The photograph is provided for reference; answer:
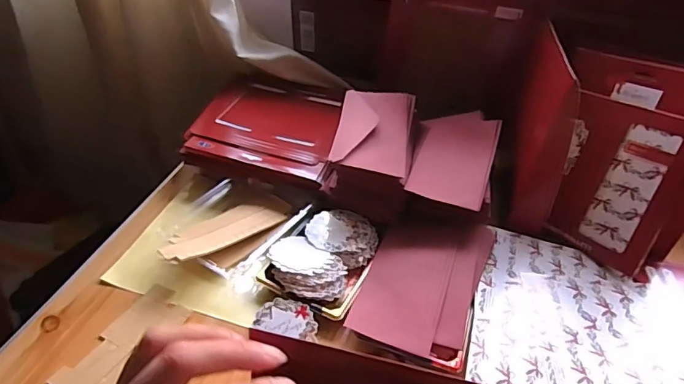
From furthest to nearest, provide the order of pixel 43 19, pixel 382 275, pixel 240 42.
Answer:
pixel 43 19
pixel 240 42
pixel 382 275

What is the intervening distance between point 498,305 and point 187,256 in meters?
0.349

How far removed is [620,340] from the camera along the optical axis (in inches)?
19.83

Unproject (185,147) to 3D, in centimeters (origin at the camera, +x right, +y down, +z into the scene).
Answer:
(-21.7, -6.2, 67.0)

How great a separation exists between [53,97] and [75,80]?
87 mm

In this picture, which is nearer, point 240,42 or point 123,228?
point 123,228

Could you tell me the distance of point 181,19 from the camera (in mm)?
926

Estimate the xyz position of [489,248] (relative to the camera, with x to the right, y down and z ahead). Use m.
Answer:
(0.178, 0.069, 0.581)

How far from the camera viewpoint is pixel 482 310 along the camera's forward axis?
20.62 inches

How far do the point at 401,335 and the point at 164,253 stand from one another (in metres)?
0.273

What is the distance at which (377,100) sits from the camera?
2.264ft

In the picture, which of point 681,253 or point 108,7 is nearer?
point 681,253

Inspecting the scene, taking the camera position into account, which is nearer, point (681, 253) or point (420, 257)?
point (420, 257)

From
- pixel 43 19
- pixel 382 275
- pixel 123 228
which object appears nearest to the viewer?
pixel 382 275

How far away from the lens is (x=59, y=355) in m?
0.480

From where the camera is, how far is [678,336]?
513mm

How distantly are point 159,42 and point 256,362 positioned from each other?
2.721 feet

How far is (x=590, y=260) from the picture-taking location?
1.957 ft

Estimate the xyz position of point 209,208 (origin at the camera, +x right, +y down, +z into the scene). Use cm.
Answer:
(-17.9, 2.2, 65.0)

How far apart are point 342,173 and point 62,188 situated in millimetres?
889

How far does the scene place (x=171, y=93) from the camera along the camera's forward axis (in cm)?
100.2

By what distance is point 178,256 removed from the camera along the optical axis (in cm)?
53.3

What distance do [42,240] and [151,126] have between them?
1.403 feet
